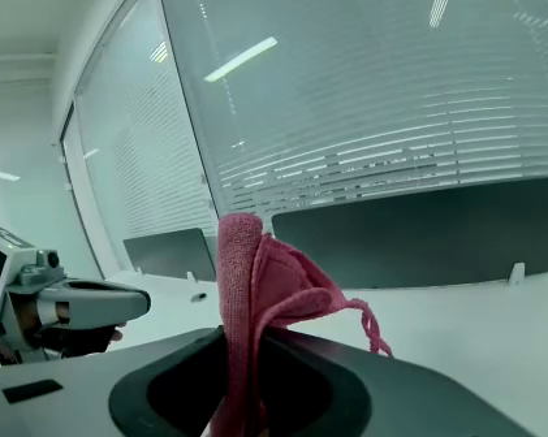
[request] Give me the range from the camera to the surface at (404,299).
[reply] 43 cm
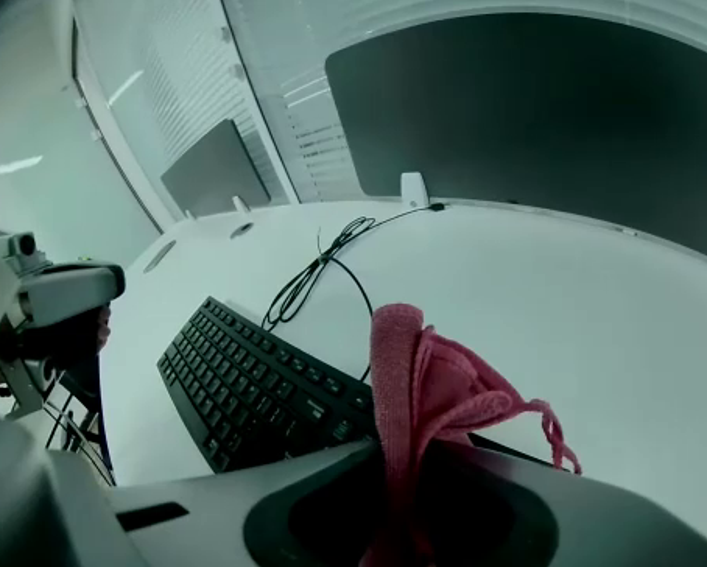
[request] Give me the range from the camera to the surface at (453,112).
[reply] 26 cm
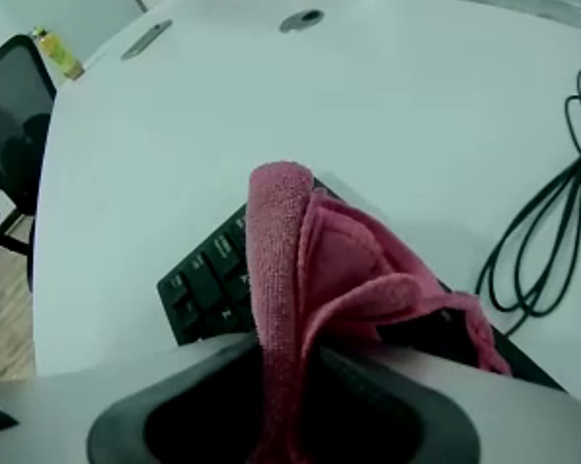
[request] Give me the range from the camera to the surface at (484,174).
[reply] 16 cm
